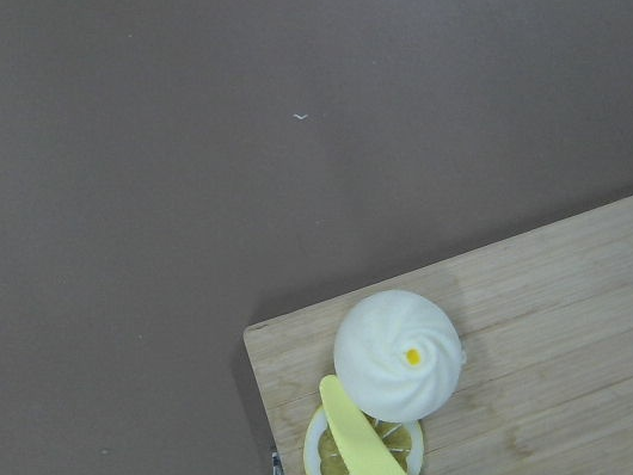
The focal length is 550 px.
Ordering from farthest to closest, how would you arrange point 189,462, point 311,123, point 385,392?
point 311,123 > point 189,462 > point 385,392

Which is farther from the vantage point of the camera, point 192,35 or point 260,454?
point 192,35

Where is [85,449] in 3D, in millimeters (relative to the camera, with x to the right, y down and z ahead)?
(-116, 107, 276)

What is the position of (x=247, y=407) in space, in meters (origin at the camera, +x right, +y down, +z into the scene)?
(-0.035, 0.088, 0.285)

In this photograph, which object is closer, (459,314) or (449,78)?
(459,314)

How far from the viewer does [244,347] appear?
0.947ft

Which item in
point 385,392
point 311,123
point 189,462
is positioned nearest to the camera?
point 385,392

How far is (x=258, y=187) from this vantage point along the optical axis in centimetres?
30.0

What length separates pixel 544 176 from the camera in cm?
31.4

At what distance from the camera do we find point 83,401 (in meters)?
0.279

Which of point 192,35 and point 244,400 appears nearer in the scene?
point 244,400

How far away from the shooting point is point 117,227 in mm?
292

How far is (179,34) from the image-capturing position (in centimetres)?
30.7

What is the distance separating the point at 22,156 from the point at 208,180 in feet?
0.326

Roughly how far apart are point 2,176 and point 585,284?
31.1 cm

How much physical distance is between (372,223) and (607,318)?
130 millimetres

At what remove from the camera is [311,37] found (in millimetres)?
313

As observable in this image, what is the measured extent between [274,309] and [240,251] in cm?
3.6

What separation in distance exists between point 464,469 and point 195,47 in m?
0.263

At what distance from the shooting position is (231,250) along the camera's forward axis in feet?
0.967

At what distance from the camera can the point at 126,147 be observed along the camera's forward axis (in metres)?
0.297

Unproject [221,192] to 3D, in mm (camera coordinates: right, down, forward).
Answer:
(-51, -24, 298)

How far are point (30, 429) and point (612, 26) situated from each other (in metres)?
0.390
